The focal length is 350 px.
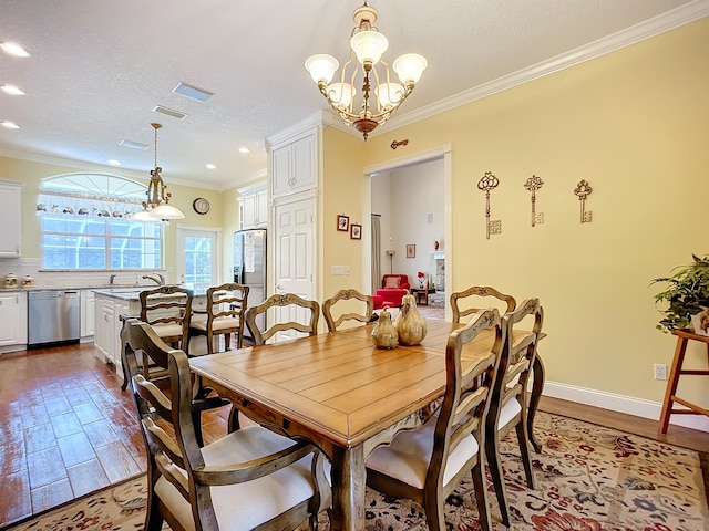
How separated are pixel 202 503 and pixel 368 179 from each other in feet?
13.8

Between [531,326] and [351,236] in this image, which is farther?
[351,236]

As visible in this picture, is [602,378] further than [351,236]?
No

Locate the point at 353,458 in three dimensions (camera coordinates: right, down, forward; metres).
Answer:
(0.00, 0.54, 0.97)

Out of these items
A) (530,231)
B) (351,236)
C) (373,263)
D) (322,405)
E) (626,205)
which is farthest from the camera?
(373,263)

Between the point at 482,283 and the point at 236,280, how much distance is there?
415 cm

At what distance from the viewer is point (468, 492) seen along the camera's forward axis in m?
1.79

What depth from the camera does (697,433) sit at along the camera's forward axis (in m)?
2.37

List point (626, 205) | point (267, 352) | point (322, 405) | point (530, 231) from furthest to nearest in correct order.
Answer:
point (530, 231), point (626, 205), point (267, 352), point (322, 405)

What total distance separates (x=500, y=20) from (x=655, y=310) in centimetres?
243

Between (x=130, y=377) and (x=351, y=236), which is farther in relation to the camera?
(x=351, y=236)

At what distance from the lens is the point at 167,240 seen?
685 centimetres

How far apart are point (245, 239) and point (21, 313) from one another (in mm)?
3218

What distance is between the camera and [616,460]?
2039 millimetres

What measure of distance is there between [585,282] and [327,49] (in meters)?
2.87

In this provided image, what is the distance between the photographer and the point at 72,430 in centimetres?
250

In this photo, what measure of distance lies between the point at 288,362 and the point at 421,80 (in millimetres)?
2968

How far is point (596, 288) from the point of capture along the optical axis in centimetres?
284

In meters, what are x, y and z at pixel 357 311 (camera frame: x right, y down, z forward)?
(0.04, 0.63, 4.74)

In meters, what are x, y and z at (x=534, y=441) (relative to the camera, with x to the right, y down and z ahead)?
(1.11, 1.09, 2.14)

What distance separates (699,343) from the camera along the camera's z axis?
8.03 ft

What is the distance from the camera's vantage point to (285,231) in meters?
4.60

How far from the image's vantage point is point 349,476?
966 millimetres
